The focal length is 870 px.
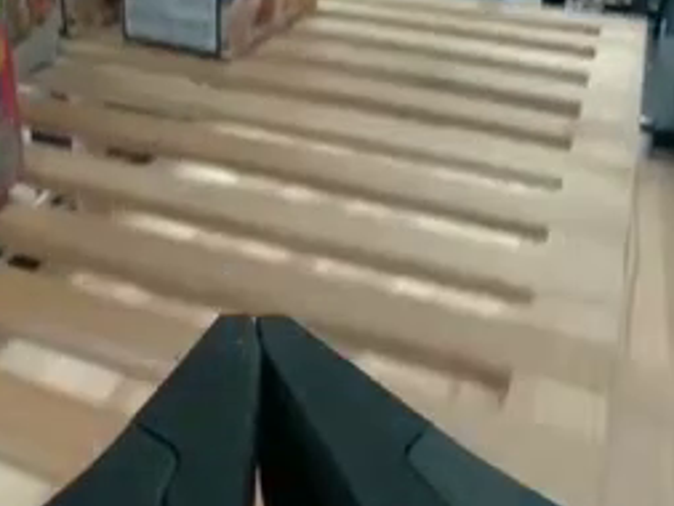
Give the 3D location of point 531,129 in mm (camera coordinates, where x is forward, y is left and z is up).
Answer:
(247, -52, 34)

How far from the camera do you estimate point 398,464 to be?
0.230 feet

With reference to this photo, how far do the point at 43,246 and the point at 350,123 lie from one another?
0.319ft

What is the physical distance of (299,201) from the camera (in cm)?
20.4

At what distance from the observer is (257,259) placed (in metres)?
0.18

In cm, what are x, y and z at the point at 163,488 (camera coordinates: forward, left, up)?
(6.2, 1.3, -1.7)

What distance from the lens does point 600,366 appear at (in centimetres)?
16.0

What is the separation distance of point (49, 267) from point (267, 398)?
0.11 metres

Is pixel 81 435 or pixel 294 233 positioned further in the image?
pixel 294 233

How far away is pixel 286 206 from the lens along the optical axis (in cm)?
20.1

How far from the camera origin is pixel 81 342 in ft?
0.50

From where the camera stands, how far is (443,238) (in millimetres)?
195

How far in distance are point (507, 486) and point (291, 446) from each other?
2.2 cm

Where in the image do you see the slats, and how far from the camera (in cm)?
(366,312), 16.9 cm

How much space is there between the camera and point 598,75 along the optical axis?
0.944ft

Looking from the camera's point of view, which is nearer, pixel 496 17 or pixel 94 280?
pixel 94 280

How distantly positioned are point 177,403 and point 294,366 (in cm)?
1.6

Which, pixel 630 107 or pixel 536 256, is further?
pixel 630 107
